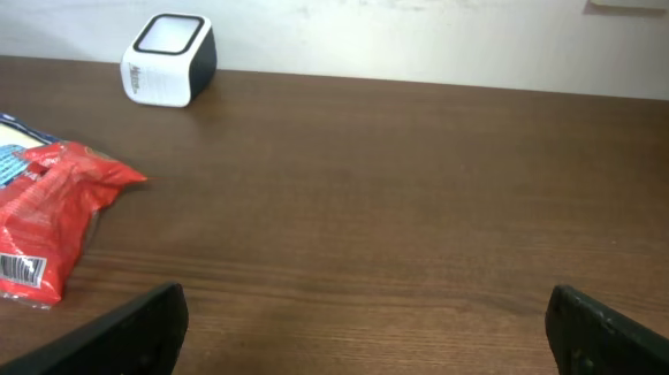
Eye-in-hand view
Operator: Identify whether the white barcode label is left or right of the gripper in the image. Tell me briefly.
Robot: Easy: left.
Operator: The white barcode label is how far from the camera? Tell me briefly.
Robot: 9.8 in or so.
